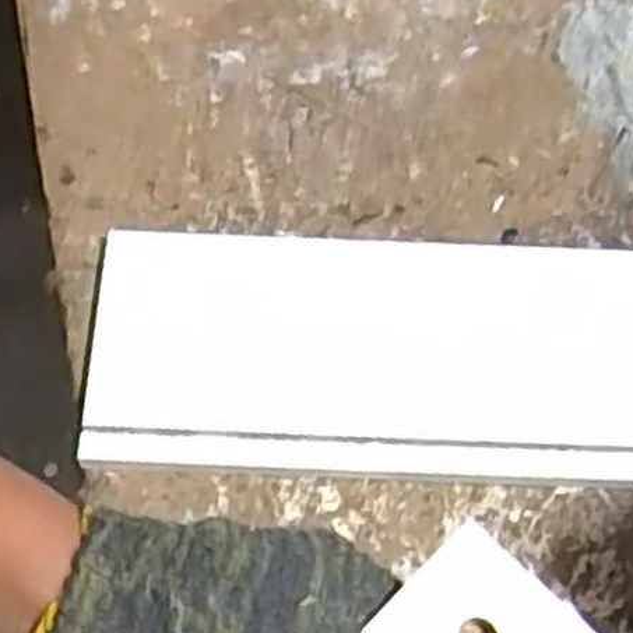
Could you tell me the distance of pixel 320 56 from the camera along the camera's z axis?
2.041 ft

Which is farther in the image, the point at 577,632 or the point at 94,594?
the point at 577,632

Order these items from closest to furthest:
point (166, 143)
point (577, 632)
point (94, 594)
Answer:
point (94, 594) < point (577, 632) < point (166, 143)

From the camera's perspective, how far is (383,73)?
0.614m

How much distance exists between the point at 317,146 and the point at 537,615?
0.322m

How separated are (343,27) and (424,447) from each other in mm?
267

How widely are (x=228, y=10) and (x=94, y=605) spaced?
42.0cm

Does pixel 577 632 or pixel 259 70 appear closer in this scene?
pixel 577 632

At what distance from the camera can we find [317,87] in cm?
61.5

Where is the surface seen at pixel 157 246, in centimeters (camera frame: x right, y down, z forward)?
(-8.3, -3.5, 55.7)

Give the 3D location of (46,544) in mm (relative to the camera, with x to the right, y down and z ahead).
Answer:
(-84, 71, 321)

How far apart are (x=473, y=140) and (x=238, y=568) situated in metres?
0.338

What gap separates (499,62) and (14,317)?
1077mm

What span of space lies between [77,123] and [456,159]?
0.206 m

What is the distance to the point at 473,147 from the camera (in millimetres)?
589

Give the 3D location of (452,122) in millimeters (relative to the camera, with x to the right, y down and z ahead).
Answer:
(75, -105, 599)

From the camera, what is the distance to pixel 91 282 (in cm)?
55.9

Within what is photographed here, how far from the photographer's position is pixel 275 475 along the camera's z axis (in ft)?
1.640

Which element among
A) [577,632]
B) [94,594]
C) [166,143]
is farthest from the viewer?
[166,143]

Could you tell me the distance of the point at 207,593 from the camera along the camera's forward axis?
311 mm

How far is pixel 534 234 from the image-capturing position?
56.3cm

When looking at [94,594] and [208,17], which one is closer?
[94,594]

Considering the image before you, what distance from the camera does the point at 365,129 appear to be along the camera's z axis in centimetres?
60.2
